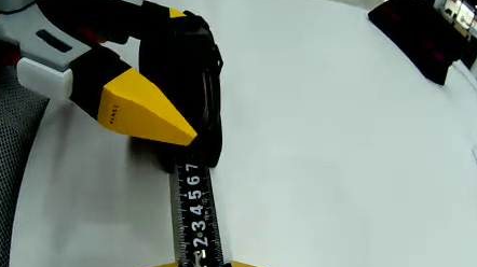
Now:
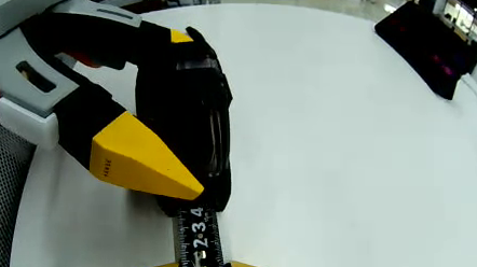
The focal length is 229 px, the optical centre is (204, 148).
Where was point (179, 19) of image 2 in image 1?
[177, 3]
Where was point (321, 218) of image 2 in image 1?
[312, 184]
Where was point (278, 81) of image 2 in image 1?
[273, 61]
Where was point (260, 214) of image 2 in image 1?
[255, 179]
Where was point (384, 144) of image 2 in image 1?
[374, 122]
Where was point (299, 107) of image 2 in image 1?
[292, 85]
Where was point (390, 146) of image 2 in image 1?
[380, 124]
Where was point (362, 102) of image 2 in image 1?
[353, 83]
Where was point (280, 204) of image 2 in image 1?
[273, 170]
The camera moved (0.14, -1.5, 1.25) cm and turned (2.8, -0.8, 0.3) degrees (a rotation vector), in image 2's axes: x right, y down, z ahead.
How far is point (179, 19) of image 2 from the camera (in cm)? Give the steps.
Same point in image 1: (177, 3)
Lens distortion: too large to triangulate
Depth by eye ≈ 38.6 cm
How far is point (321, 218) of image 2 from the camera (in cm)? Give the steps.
Same point in image 1: (312, 184)
Lens distortion: too large to triangulate
Depth by eye ≈ 14.3 cm
